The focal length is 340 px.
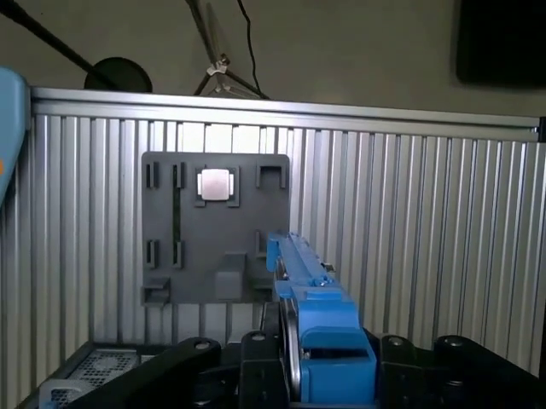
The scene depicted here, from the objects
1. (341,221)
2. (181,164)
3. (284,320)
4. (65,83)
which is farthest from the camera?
(65,83)

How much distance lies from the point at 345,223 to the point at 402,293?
0.138 meters

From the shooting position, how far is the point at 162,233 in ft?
1.534

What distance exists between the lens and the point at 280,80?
4.202 feet

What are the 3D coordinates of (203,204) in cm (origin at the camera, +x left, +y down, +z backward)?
(9.5, -0.6, -46.7)

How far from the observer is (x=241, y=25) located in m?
1.271

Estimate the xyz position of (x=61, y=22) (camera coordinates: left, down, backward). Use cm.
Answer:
(76.5, -67.8, -121.1)

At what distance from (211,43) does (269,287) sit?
663 mm

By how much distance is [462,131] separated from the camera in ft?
1.649

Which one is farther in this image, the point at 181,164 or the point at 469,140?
the point at 469,140

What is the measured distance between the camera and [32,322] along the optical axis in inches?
18.37

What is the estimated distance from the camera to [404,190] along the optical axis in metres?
0.502

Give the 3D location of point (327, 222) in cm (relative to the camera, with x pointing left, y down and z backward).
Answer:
(-8.0, 2.0, -49.5)

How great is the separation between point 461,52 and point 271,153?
4.122ft

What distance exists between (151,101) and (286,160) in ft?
0.673

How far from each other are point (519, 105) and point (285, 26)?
39.13 inches

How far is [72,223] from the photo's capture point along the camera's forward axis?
467mm

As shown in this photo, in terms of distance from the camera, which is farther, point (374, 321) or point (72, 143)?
point (374, 321)

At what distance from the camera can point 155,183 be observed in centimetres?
45.5

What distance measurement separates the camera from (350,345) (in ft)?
0.359

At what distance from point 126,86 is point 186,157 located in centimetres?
84.9

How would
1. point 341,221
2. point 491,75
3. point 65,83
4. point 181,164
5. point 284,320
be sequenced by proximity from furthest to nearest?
point 491,75, point 65,83, point 341,221, point 181,164, point 284,320
